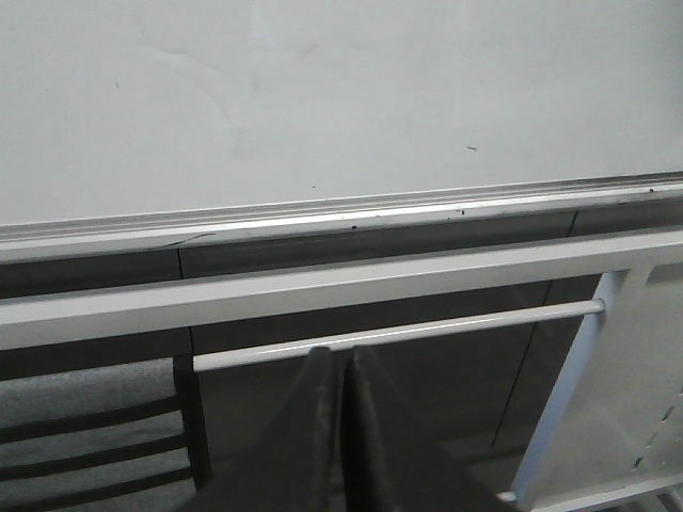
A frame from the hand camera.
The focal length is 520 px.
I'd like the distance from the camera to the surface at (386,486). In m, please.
0.07 m
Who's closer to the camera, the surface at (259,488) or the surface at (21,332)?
the surface at (259,488)
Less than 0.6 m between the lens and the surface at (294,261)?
yes
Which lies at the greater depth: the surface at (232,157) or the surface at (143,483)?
the surface at (143,483)
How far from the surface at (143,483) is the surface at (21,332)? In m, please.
0.16 m
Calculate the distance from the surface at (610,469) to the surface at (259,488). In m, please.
0.64 m
